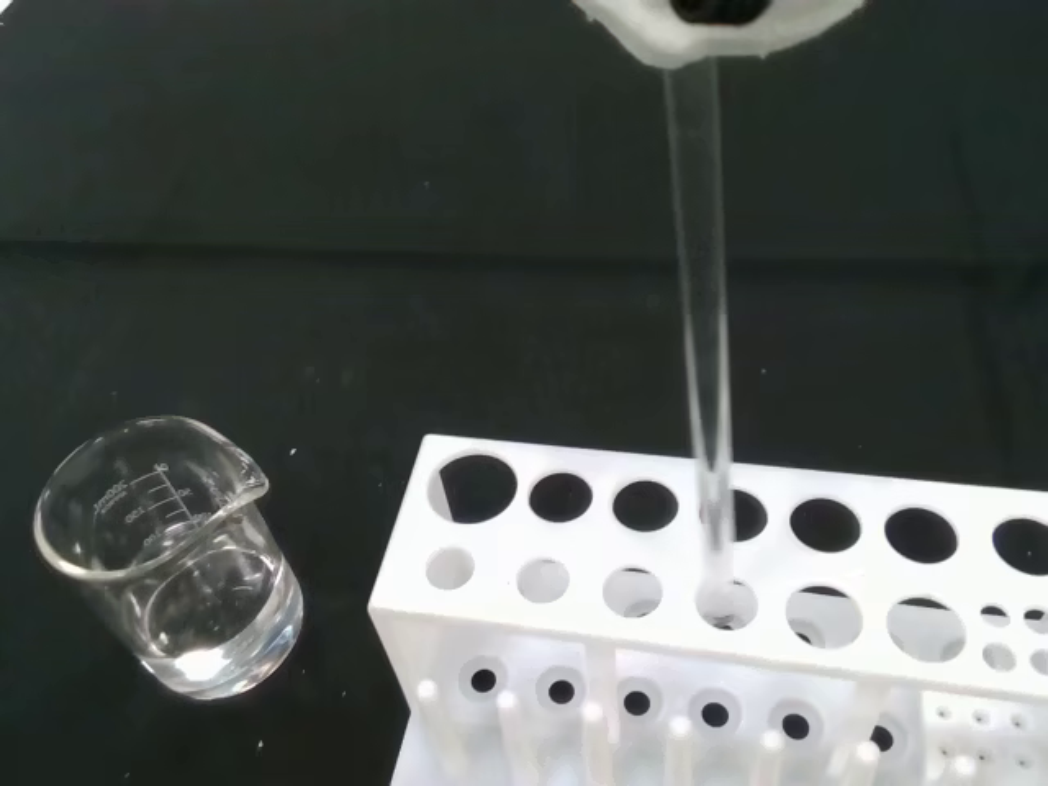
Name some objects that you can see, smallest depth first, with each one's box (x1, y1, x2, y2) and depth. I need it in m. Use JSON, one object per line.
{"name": "white test tube rack", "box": [370, 436, 1048, 786], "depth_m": 0.309}
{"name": "glass beaker", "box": [34, 416, 303, 699], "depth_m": 0.402}

